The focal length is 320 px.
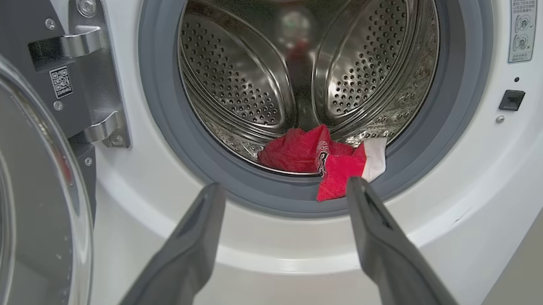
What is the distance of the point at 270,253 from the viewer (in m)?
0.40

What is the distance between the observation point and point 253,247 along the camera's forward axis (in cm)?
38.9

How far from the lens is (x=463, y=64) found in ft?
0.90

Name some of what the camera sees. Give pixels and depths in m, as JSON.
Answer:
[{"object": "steel hinge", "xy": [95, 68], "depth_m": 0.264}]

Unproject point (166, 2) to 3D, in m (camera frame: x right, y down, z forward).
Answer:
(-0.082, -0.117, 0.244)

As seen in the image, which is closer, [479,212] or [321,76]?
[479,212]

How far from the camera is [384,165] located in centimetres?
36.5

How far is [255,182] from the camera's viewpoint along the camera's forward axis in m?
0.37

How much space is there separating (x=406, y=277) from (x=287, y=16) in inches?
21.43

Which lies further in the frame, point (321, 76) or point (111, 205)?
point (321, 76)

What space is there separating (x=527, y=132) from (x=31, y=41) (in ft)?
1.40

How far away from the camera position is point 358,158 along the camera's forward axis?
0.38 meters

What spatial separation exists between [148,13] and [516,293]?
796 millimetres

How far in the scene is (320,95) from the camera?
0.63 m

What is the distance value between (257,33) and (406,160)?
0.36m

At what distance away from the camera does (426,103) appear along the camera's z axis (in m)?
0.34

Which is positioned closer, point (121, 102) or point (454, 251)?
point (121, 102)

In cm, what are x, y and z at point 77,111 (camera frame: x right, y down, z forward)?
(-14.7, -3.1, 24.7)
